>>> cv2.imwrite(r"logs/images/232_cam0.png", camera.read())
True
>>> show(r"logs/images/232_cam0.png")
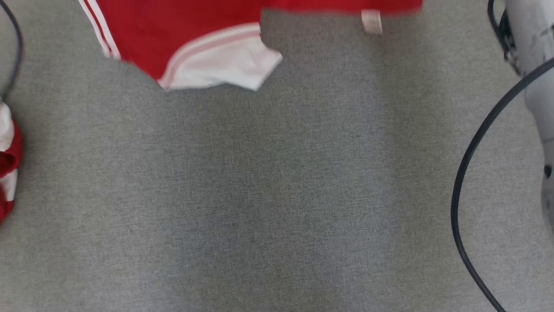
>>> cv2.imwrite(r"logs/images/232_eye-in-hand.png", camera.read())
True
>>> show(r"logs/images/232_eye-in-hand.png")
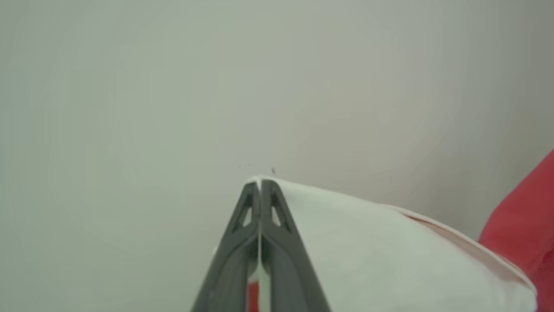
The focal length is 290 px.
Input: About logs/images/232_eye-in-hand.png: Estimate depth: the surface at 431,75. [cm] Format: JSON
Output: {"estimate_cm": 38.8}
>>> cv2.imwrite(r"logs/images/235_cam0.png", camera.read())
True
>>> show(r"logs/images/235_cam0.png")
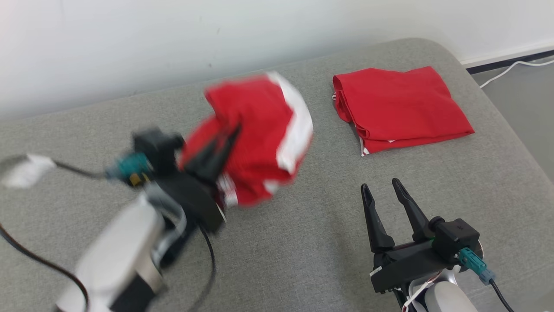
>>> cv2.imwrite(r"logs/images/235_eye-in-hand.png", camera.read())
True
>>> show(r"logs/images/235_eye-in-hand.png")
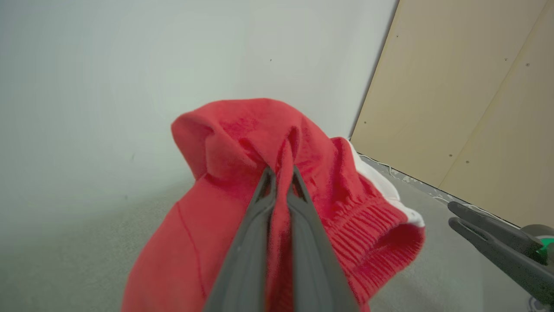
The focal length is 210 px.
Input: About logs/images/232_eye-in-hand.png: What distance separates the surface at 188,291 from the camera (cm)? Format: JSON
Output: {"estimate_cm": 29.9}
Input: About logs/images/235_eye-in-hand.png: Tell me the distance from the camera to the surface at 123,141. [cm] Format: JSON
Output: {"estimate_cm": 40.3}
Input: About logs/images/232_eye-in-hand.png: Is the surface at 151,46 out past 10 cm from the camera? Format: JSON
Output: {"estimate": true}
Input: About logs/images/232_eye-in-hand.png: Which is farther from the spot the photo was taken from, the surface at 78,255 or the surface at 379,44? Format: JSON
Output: {"estimate": "surface at 379,44"}
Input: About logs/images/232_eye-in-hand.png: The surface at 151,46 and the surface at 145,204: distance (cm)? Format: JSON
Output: {"estimate_cm": 15.1}
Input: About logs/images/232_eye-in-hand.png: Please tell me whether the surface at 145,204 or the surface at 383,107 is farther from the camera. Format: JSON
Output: {"estimate": "surface at 383,107"}
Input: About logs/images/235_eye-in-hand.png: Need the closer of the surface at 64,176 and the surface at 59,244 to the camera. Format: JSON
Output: {"estimate": "surface at 59,244"}
